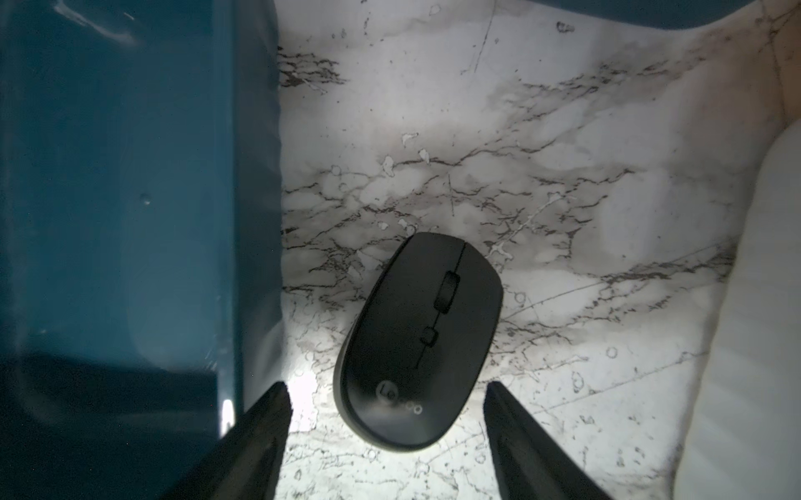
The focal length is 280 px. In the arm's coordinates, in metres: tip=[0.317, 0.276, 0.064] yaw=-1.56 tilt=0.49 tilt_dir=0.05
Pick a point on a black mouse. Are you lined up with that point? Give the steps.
Black mouse: at (413, 355)
Spot straight below the gripper: (394, 377)
Gap right in the picture ≈ 0.008 m
Gap up in the picture ≈ 0.008 m
Picture right, in the arm's axes = (cos(yaw), sin(yaw)) = (cos(-1.56), sin(-1.56)) = (0.011, -1.000)
Picture up, in the arm's axes = (-sin(yaw), cos(yaw)) = (1.000, 0.011)
Move = gap right × picture right + gap up × picture up = 0.008 × (0.011, -1.000) + 0.008 × (1.000, 0.011) = (0.008, -0.008) m
Target = tip + move = (0.317, 0.276) + (0.008, -0.008) = (0.325, 0.268) m
Length of the move = √(0.008² + (-0.008)²) = 0.011 m
Lined up (within 0.02 m)? 0.011 < 0.02, so yes
